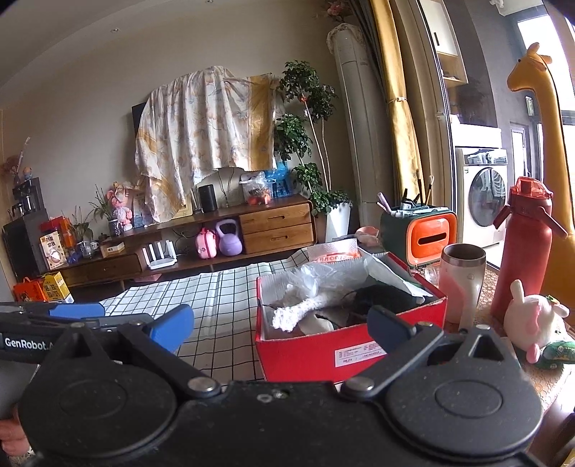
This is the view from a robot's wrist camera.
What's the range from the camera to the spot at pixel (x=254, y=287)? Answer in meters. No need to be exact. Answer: 0.72
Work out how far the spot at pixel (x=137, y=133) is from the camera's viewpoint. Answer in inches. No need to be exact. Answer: 70
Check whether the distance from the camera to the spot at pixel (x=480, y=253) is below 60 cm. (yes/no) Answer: Yes.
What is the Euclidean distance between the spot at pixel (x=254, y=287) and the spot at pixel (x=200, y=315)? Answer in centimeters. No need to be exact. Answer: 17
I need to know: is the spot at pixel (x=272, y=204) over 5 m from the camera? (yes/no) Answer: No.
